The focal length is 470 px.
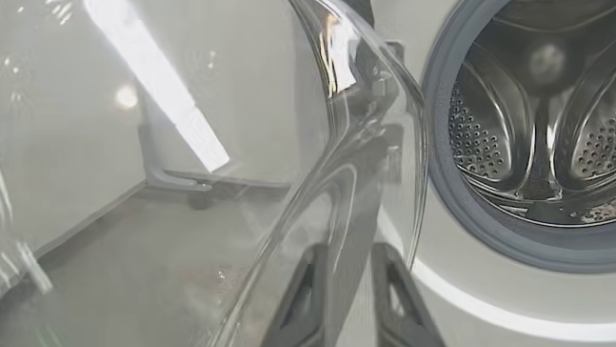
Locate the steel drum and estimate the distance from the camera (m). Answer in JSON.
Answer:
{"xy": [587, 93], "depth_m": 0.435}

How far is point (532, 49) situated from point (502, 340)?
1.003 ft

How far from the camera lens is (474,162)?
0.467 metres

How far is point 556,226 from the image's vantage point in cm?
46.8

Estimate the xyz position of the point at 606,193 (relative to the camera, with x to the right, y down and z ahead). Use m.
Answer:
(0.303, 0.019, 0.455)

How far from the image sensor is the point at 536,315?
489 millimetres

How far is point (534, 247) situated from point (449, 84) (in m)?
0.192

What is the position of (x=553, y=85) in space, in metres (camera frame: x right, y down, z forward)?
(0.235, -0.085, 0.439)

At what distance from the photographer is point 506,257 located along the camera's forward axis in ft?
1.581

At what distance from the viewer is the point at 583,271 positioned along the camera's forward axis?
459 mm

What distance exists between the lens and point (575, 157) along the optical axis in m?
0.459

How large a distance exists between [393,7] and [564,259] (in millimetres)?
302

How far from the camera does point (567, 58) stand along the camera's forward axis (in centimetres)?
42.3

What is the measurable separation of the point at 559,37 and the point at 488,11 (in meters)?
0.076

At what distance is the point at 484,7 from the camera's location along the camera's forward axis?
15.58 inches
